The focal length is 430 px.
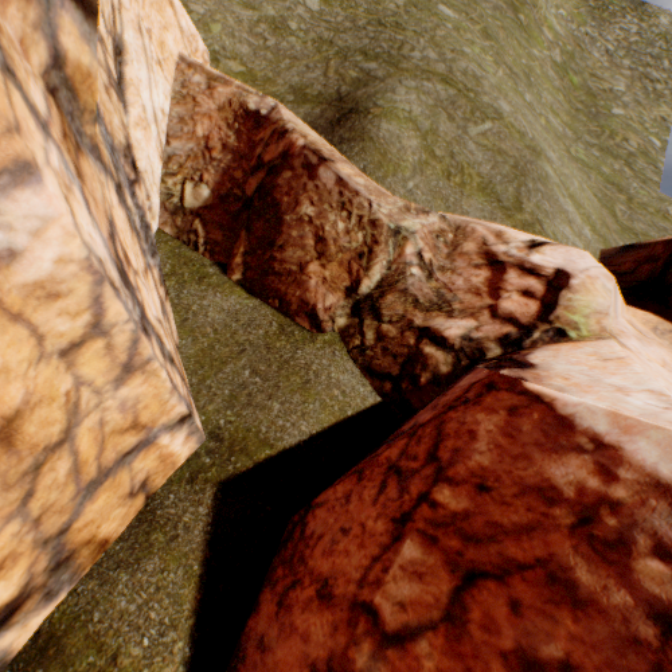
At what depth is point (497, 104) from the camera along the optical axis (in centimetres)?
1503

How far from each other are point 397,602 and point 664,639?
2.09 m

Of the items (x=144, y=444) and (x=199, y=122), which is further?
(x=199, y=122)

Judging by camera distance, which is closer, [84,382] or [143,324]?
[84,382]

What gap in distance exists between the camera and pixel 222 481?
6.55m

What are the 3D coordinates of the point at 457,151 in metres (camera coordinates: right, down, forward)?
(3.63, -5.51, 12.97)

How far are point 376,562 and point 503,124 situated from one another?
14.3 meters

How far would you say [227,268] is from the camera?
32.0ft

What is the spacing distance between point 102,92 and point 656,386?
8.72 meters

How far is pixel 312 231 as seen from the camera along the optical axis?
30.0ft

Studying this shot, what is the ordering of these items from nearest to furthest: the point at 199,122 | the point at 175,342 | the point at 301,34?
1. the point at 175,342
2. the point at 199,122
3. the point at 301,34

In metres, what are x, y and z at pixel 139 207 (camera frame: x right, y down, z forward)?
(-3.42, -2.22, 7.54)

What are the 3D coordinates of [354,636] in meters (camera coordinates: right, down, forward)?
(0.17, 2.90, 4.07)

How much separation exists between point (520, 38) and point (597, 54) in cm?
968

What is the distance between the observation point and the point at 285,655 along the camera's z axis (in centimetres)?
436

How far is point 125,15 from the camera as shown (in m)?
9.62

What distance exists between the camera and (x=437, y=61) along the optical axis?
15857 mm

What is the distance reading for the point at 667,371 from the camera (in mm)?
7281

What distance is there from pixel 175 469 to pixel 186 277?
4475 mm

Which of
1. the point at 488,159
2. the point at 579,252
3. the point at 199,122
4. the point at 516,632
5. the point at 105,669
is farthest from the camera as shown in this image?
the point at 488,159

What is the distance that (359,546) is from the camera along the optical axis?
479cm

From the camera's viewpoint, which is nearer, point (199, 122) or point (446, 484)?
point (446, 484)

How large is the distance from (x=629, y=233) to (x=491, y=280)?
10.8 m
